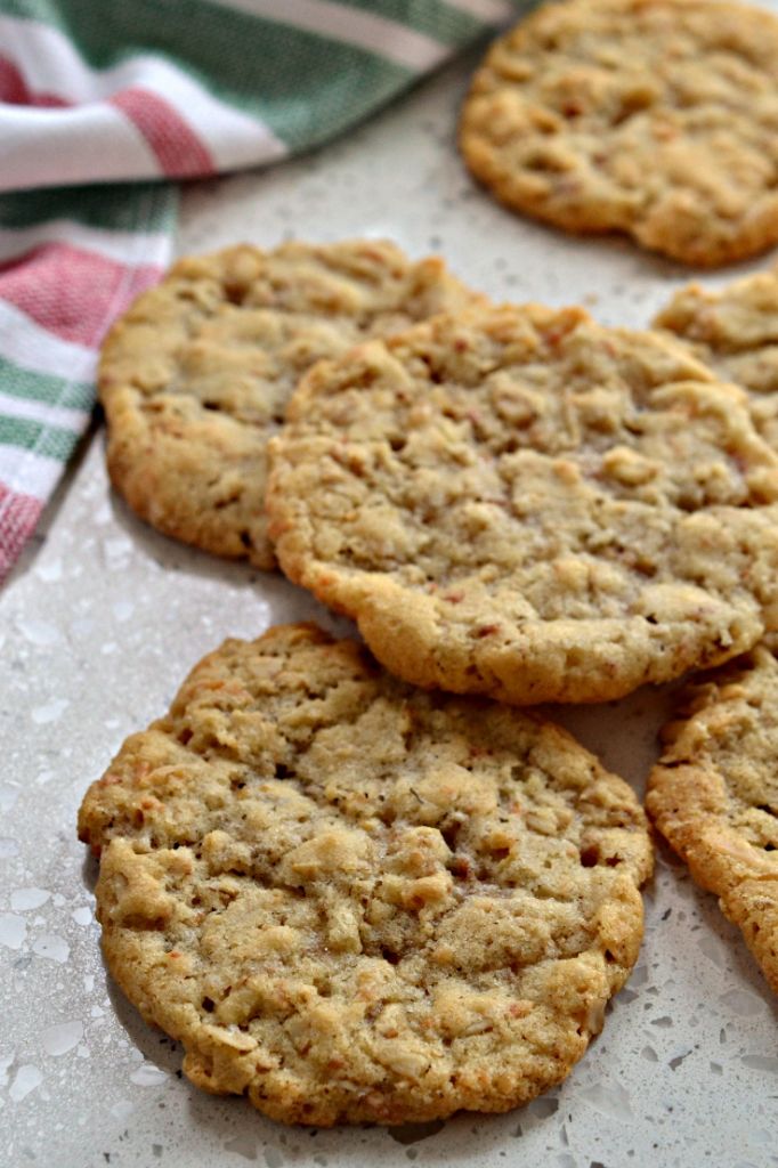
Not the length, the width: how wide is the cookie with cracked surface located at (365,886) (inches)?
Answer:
3.2
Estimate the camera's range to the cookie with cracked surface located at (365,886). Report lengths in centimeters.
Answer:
30.3
